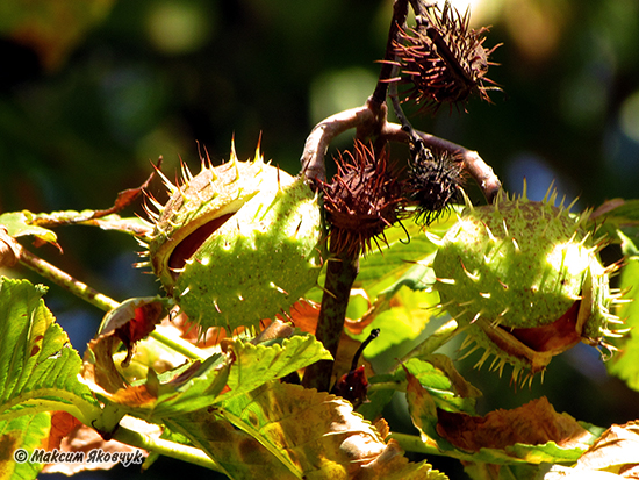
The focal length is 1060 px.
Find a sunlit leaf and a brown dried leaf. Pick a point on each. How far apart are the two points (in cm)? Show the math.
Sunlit leaf: pixel (271, 360), depth ≈ 27.5 cm
Brown dried leaf: pixel (511, 428), depth ≈ 33.0 cm
Gap in the image plane ≈ 7.8 cm
Depth gap = 33.0 − 27.5 = 5.5 cm
Total distance = √(gap in the image plane² + depth gap²) = √(7.8² + 5.5²) = 9.5 cm
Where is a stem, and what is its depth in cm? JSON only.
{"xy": [332, 316], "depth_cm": 31.6}
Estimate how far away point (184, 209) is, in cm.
29.7
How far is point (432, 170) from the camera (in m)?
0.304
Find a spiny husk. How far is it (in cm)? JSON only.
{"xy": [524, 281], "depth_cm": 29.5}
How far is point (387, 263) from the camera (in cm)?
38.6
